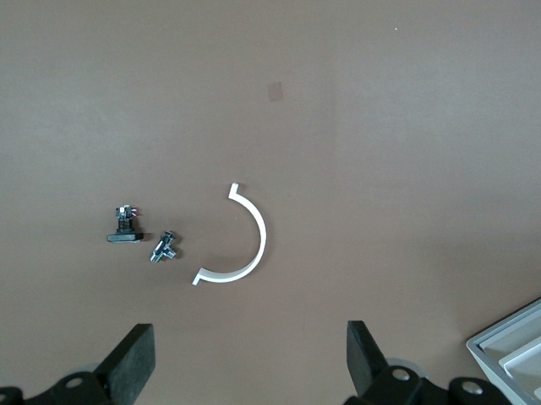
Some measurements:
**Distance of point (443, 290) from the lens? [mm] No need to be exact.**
583

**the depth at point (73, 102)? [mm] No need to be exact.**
553

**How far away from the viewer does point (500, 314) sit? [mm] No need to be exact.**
586

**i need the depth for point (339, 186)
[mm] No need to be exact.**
561

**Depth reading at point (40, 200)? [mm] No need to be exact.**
583

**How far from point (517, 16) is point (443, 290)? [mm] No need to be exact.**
460

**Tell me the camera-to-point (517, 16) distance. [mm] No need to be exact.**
507

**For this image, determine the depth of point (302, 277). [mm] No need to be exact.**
590

